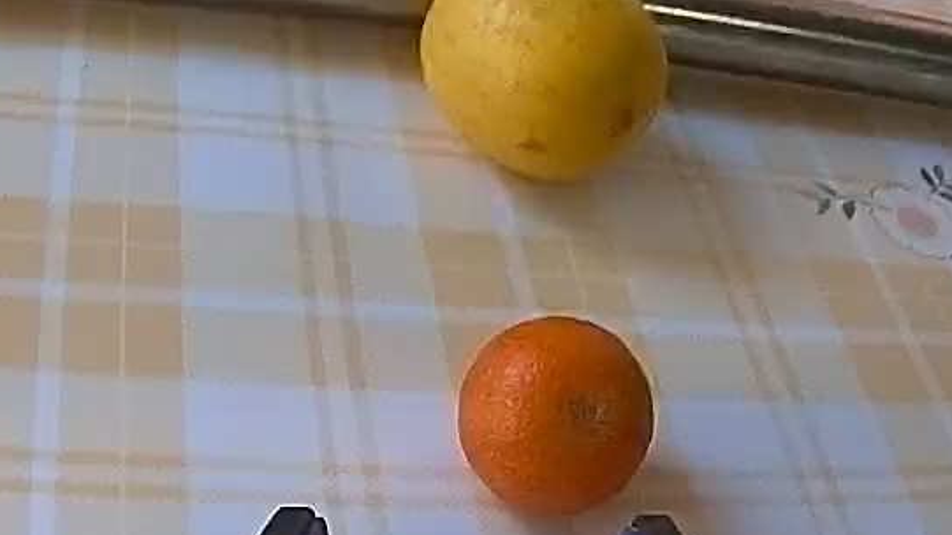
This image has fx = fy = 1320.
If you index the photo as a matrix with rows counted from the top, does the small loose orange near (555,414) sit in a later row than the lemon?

yes

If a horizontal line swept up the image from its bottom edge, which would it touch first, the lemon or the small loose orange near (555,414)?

the small loose orange

